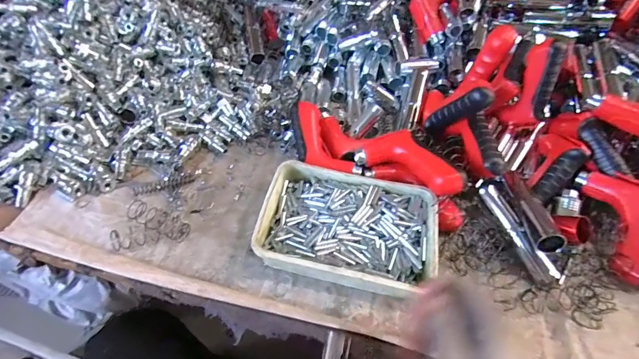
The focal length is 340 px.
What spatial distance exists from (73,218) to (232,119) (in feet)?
0.783

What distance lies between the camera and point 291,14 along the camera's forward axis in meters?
0.601

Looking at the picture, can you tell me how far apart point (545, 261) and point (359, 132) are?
28.2 centimetres

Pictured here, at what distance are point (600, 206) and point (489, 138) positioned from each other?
0.506ft

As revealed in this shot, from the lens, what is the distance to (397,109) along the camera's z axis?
0.561 meters

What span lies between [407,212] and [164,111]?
0.373 metres

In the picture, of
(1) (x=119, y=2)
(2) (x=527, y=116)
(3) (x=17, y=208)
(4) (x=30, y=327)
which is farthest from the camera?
(4) (x=30, y=327)

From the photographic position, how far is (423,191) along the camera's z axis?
17.05 inches

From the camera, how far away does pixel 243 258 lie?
393mm

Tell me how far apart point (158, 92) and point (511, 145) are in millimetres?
523

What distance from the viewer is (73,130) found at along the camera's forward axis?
17.39 inches

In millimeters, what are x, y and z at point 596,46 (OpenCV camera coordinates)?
(425, -205, 526)

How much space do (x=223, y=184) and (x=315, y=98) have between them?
8.44 inches

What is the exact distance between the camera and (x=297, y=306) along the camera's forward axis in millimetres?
361

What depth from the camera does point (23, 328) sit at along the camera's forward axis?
1.044 meters

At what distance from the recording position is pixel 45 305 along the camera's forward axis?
85.9 centimetres

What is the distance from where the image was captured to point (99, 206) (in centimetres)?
43.2

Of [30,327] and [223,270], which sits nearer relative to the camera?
[223,270]

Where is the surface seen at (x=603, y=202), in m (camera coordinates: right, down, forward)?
(0.350, 0.029, 0.422)

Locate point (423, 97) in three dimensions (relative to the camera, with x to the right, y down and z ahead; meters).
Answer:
(0.161, -0.126, 0.529)

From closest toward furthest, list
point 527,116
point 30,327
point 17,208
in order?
point 17,208 < point 527,116 < point 30,327

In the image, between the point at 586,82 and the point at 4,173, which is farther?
the point at 586,82
